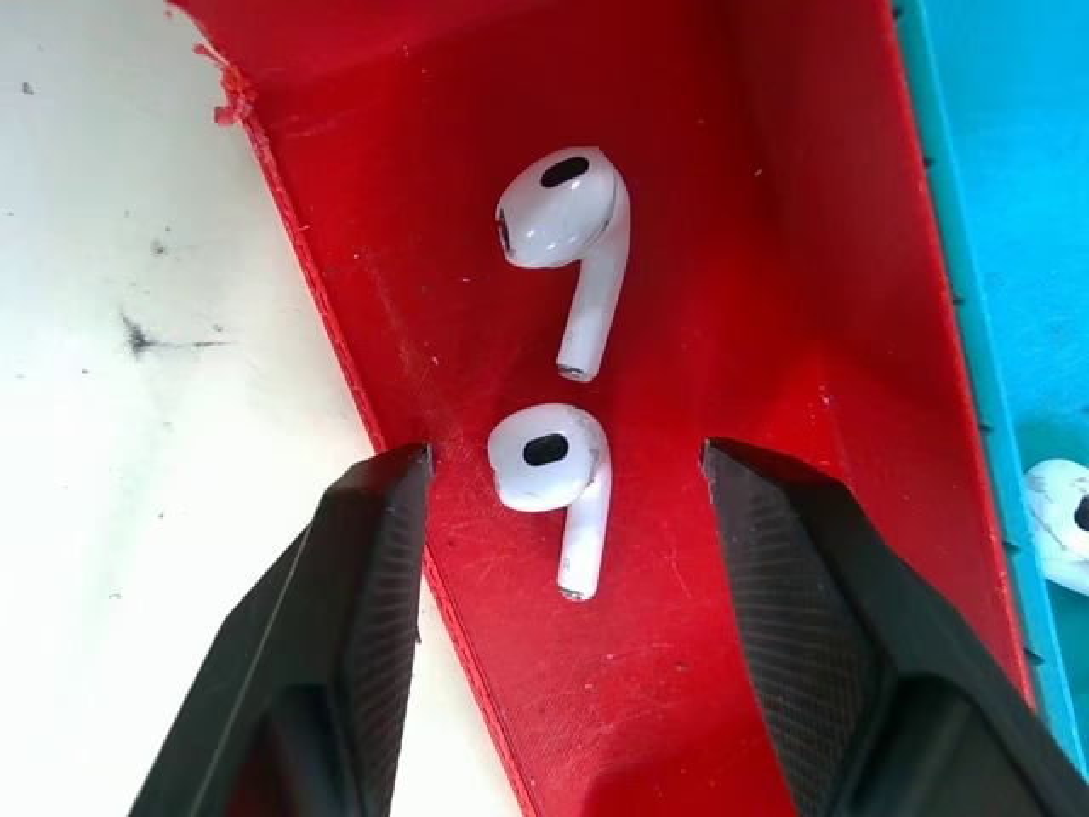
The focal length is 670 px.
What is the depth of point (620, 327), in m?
0.120
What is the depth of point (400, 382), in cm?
11.9
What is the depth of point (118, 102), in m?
0.108
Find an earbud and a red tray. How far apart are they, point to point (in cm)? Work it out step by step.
Earbud: at (550, 450), depth ≈ 11.0 cm
Red tray: at (727, 332), depth ≈ 12.2 cm
Offset in the image plane ≈ 3.9 cm
Depth offset = 12.2 - 11.0 = 1.2 cm
Total distance = √(offset in the image plane² + depth offset²) = √(3.9² + 1.2²) = 4.1 cm
